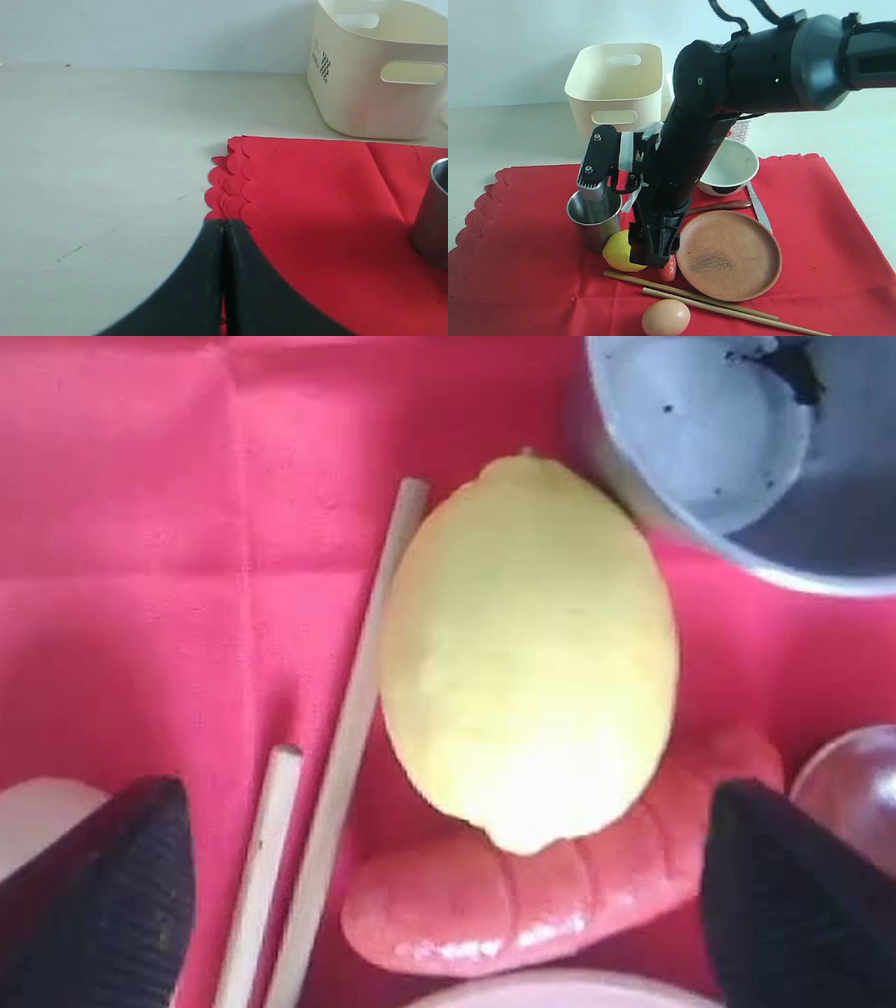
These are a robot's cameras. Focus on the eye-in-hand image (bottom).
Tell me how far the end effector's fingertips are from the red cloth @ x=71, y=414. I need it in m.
0.135 m
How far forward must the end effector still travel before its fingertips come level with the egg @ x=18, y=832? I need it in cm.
5.5 cm
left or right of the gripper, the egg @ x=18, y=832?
left
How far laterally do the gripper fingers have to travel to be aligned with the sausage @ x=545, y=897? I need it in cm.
1.8 cm right
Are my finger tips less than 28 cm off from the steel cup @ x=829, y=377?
yes
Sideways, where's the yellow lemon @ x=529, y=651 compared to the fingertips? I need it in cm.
1.3 cm right
